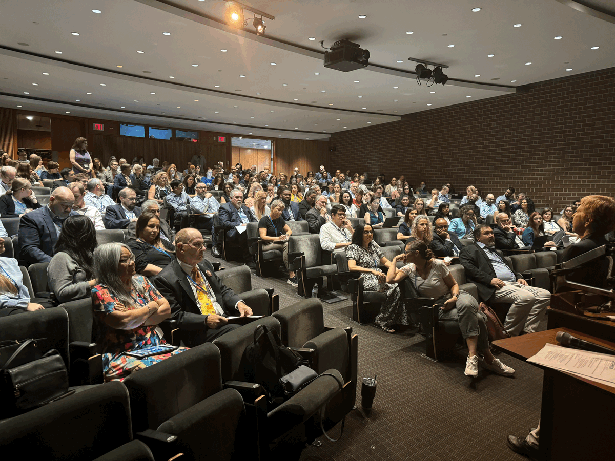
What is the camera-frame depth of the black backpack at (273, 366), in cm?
183.6
